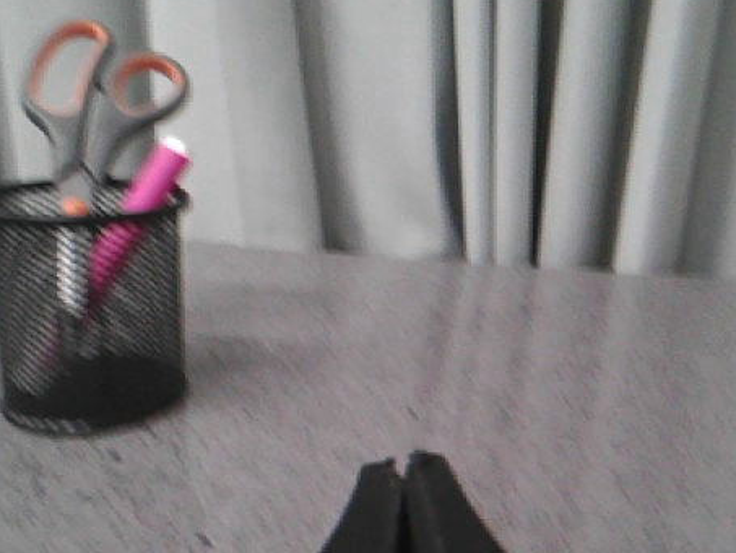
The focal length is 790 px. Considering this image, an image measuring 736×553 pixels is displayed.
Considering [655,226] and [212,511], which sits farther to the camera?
[655,226]

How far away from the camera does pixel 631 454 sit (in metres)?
0.340

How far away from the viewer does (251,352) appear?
1.460ft

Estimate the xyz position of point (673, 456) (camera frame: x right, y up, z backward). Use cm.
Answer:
(13.3, -7.8, -33.9)

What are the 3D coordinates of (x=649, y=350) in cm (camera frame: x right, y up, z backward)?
(16.2, -4.3, -45.2)

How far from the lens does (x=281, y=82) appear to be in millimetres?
612

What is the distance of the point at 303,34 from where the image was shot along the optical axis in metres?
0.619

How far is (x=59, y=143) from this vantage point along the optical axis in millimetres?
394

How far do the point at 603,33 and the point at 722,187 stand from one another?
147mm

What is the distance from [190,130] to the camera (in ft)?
2.076

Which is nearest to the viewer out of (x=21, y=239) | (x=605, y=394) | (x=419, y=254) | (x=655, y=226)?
(x=21, y=239)

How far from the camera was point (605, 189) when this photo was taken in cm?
60.7

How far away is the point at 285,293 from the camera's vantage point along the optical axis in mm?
537

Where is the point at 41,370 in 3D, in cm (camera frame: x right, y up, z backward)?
(-14.3, -4.1, -35.8)

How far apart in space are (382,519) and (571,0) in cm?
54.0

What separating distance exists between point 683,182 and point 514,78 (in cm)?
14.9

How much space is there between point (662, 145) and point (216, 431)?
15.40 inches

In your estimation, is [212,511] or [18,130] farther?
[18,130]

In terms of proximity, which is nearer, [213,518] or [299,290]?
[213,518]

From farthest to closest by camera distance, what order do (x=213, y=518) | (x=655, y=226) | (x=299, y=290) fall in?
(x=655, y=226), (x=299, y=290), (x=213, y=518)

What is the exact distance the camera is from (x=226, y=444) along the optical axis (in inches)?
13.57

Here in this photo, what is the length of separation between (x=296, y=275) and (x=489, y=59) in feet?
0.689

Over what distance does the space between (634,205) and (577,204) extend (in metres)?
0.042
